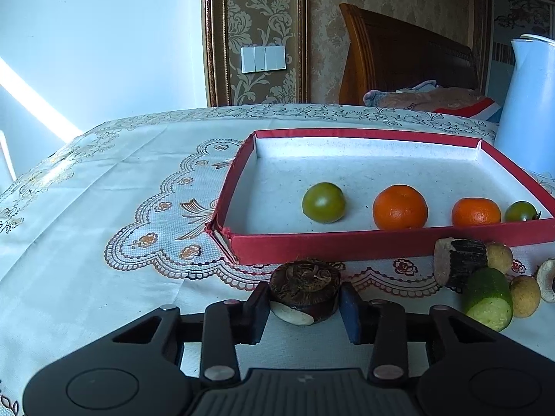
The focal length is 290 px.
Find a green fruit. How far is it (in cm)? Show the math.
Pixel: (323, 203)
Opposite edges: (302, 203), (345, 203)
Size in pixels = 345 - 302 = 43 px
True size ≈ 3.4 cm
Depth = focal length · true size / size in pixels = 290 · 3.4 / 43 = 22.9 cm
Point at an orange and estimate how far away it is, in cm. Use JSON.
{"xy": [400, 207], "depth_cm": 20.5}
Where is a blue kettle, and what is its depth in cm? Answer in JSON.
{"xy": [539, 127], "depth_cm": 33.1}
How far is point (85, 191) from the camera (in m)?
0.288
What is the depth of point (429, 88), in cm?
139.7
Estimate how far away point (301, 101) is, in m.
1.053
